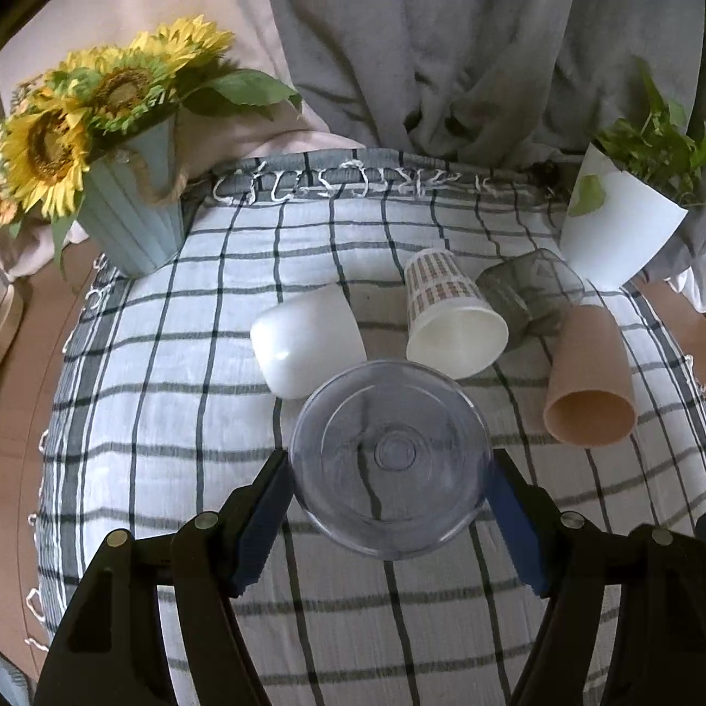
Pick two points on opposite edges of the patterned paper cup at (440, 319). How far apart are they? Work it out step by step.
Real size ≈ 6.5 cm
Edges: (406, 347), (478, 289)
Size in the image = √((478 − 406)² + (347 − 289)²) = 92 px
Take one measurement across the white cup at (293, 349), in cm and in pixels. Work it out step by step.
Real size ≈ 6.7 cm
Edges: (259, 368), (354, 317)
Size in the image = √((354 − 259)² + (368 − 317)²) = 108 px
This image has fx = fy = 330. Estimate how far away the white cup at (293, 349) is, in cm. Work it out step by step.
Distance from the camera = focal length × real size ÷ size in the image = 330 × 6.7 ÷ 108 = 20.5 cm
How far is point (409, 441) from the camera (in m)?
0.10
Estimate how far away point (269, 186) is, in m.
0.36
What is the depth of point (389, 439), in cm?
10.1
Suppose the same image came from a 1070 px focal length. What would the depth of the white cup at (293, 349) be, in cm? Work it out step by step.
Distance from the camera = focal length × real size ÷ size in the image = 1070 × 6.7 ÷ 108 = 66.4 cm
